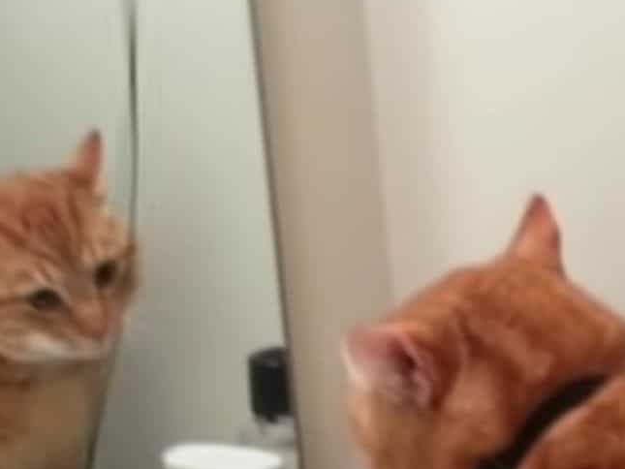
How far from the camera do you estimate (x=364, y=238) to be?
897 millimetres

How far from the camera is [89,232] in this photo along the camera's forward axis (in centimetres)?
91

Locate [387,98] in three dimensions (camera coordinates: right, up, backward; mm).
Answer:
(45, 82, -887)

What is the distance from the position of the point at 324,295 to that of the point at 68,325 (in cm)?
16

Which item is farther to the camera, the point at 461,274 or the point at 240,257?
the point at 240,257

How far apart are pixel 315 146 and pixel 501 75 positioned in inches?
4.9

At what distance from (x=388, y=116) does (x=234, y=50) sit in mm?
102

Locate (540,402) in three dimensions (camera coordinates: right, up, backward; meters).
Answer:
(0.10, -0.08, -0.67)

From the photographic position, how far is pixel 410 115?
2.88 feet

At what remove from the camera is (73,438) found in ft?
3.03

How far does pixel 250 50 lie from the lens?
34.3 inches

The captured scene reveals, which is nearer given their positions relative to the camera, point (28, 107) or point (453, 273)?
point (453, 273)

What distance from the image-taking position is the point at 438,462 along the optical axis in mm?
679

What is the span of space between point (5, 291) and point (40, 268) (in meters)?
0.03

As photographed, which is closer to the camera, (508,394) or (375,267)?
(508,394)

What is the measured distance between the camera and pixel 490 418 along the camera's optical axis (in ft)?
2.16

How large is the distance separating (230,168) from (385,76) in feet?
0.37

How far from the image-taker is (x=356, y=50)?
0.88 m

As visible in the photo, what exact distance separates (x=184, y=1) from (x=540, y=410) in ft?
1.24

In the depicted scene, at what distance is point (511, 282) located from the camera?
70cm

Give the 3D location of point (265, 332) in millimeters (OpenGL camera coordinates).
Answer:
(-29, -61, -904)
